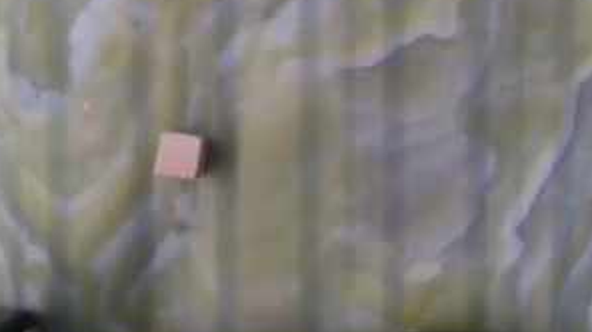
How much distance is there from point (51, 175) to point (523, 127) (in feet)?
0.705

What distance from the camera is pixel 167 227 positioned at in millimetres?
418

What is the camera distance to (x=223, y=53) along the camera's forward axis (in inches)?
16.28

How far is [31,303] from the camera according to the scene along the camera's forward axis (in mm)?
425

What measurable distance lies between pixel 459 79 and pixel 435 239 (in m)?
0.073

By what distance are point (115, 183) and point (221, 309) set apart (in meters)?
0.075

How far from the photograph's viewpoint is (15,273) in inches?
16.75

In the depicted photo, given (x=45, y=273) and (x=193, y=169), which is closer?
(x=193, y=169)

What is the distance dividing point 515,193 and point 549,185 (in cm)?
1.6

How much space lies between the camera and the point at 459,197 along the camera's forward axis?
0.403 meters

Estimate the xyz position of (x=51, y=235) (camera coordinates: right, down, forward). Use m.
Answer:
(-0.111, 0.032, 0.423)

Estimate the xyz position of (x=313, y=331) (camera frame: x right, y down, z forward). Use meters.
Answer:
(0.008, 0.075, 0.411)

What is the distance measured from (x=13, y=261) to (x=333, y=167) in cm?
15.2

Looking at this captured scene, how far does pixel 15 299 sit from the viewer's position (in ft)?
1.397

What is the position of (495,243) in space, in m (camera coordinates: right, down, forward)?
(0.090, 0.035, 0.402)

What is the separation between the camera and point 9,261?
1.397ft

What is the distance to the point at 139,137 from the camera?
41.8 cm

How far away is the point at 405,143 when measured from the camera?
1.330 feet

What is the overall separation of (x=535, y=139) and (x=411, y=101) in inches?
2.30
